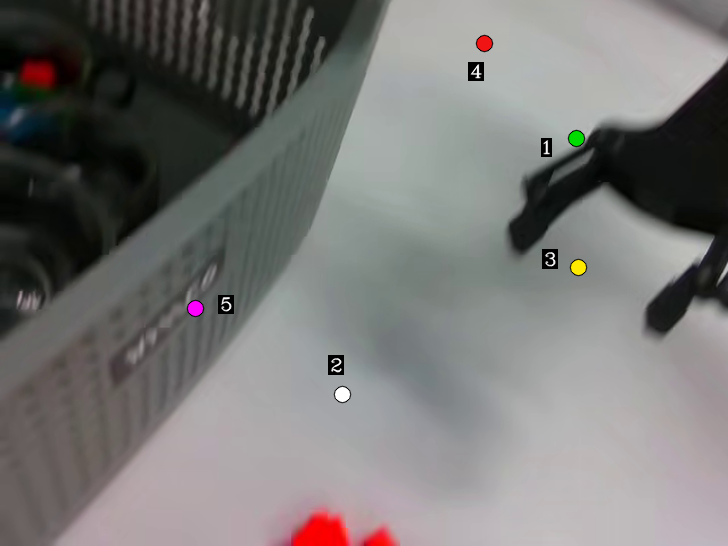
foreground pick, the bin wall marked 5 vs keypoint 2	the bin wall marked 5
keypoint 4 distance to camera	57.7 cm
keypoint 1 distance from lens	53.0 cm
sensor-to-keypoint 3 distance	44.6 cm
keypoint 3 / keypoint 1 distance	13.2 cm
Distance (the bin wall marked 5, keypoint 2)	12.0 cm
